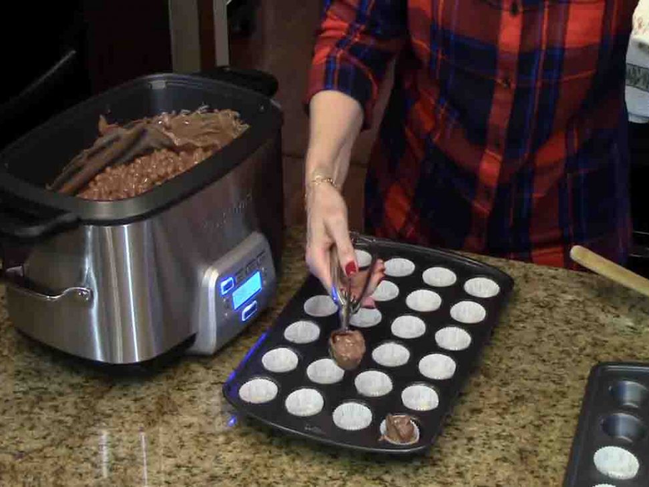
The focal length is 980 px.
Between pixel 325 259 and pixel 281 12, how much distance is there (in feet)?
10.1

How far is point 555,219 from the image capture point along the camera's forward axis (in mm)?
1340

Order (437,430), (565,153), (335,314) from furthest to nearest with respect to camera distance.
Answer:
(565,153)
(335,314)
(437,430)

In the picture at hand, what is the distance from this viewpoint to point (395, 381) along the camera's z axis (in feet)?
3.14

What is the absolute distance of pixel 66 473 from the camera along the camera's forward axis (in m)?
0.89

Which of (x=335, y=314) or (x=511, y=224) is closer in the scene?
(x=335, y=314)

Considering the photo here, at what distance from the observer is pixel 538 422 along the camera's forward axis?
94 cm

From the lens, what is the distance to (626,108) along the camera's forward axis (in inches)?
50.6

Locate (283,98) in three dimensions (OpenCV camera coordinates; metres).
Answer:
(-0.14, -0.51, 3.44)

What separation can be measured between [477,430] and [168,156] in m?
0.44

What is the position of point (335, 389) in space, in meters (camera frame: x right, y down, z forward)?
(0.01, 0.14, 0.95)

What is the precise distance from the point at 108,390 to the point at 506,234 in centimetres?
61

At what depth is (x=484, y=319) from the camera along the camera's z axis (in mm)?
1046

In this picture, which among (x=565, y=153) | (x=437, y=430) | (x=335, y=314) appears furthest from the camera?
(x=565, y=153)

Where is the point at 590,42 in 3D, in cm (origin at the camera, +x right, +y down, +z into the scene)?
(32, -24, 117)

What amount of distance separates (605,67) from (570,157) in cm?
13

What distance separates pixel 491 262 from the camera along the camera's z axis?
1.19m

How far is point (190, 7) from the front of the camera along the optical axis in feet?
8.29

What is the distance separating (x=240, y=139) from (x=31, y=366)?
32cm

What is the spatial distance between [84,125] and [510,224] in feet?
1.92

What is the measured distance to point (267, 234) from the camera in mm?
1080

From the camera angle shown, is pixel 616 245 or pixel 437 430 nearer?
pixel 437 430

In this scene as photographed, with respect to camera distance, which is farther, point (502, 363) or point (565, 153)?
point (565, 153)
